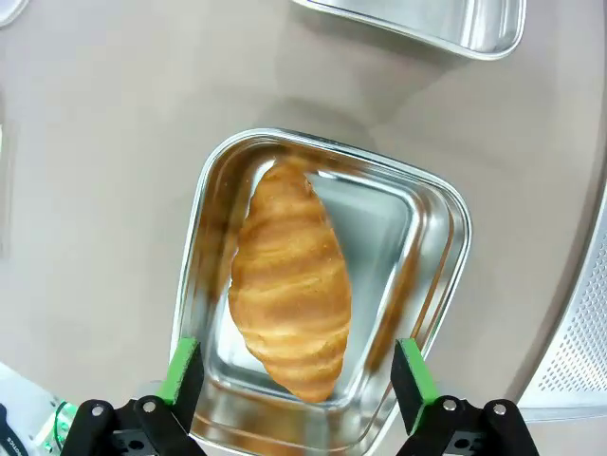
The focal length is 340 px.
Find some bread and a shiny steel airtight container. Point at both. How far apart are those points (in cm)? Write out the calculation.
Bread: at (289, 286), depth ≈ 16.9 cm
Shiny steel airtight container: at (431, 237), depth ≈ 17.8 cm
Gap across the image ≈ 7.9 cm
Depth gap = 17.8 − 16.9 = 0.9 cm
Distance = √(gap across the image² + depth gap²) = √(7.9² + 0.9²) = 8.0 cm
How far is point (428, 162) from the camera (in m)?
0.192
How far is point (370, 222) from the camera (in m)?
0.198
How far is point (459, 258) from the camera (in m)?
0.149
